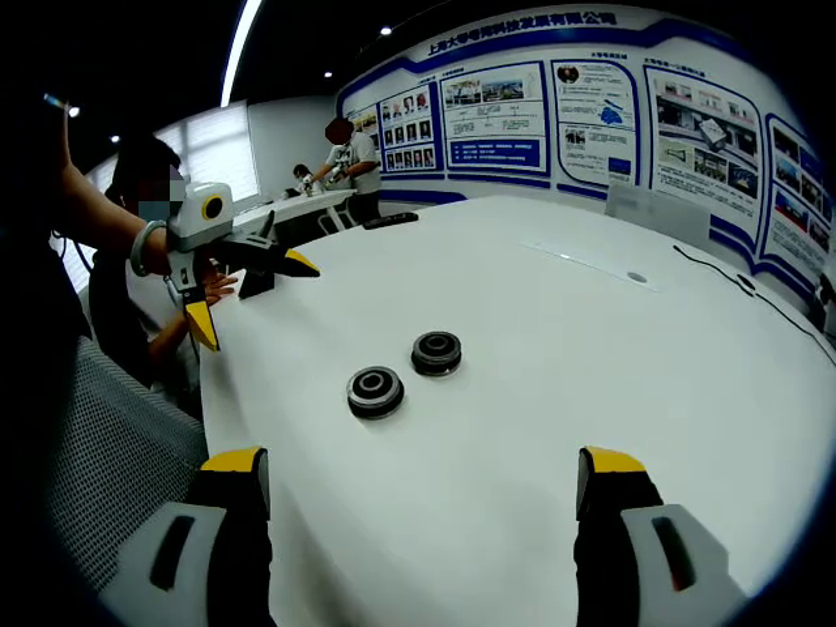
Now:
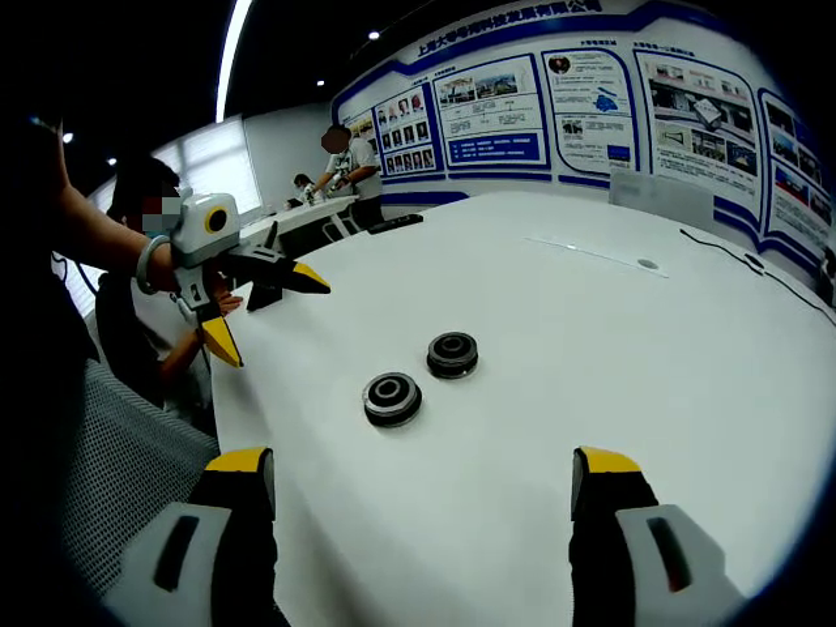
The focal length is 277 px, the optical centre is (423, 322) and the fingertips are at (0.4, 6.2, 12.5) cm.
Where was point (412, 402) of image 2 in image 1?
[395, 396]
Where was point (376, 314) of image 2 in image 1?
[365, 309]
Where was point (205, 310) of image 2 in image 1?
[191, 293]
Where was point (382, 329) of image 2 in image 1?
[369, 324]
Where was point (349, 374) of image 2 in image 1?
[334, 366]
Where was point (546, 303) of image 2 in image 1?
[534, 308]
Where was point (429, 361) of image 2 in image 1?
[413, 357]
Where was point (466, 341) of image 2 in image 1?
[451, 340]
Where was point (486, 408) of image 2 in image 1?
[471, 405]
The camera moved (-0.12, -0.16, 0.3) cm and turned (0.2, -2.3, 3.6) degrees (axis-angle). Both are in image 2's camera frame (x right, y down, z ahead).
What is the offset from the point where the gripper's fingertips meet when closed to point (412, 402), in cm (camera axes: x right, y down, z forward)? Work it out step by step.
In image 1: (395, 396)
Lens distortion: small
With the camera's turn undone = (395, 396) rotated by (-0.2, 2.3, -3.6) degrees = (411, 398)
Disparity in y = 398 - 402 = -4 px, too small to triangulate
Depth by eye ≈ 19.2 cm
Right of the camera ≈ -0.7 cm
Down from the camera ≈ 5.7 cm
Offset = (right, down, depth) - fingertips = (-0.7, 5.7, 19.2) - (0.4, 6.2, 12.5) = (-1.1, -0.5, 6.7) cm
Between the fingers? no
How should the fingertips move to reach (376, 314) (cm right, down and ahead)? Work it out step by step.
In image 1: (365, 309)
Lens distortion: small
With the camera's turn undone = (365, 309) rotated by (-0.2, 2.3, -3.6) degrees = (376, 313)
Disparity in y = 313 - 314 = -1 px, too small to triangulate
Depth by eye ≈ 33.8 cm
Right of the camera = (x - centre x) · depth / focal length = (376 - 423) · 33.8 / 277 = -5.7 cm
Down from the camera = (y - centre y) · depth / focal length = (314 - 322) · 33.8 / 277 = -1.0 cm
Offset = (right, down, depth) - fingertips = (-5.7, -1.0, 33.8) - (0.4, 6.2, 12.5) = (-6.1, -7.2, 21.3) cm
Between the fingers? no
